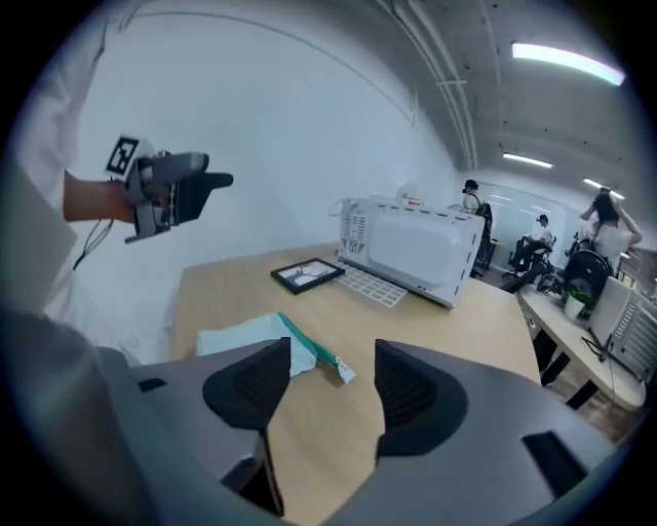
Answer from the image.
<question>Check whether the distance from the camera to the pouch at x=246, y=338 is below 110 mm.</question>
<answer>No.</answer>
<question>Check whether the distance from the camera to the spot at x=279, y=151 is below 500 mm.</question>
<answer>No.</answer>
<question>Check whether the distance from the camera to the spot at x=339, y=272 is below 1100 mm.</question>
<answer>Yes.</answer>
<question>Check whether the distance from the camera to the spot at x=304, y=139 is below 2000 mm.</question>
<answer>Yes.</answer>
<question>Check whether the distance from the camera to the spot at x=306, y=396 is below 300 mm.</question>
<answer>Yes.</answer>
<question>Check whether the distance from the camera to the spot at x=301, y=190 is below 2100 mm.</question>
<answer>Yes.</answer>
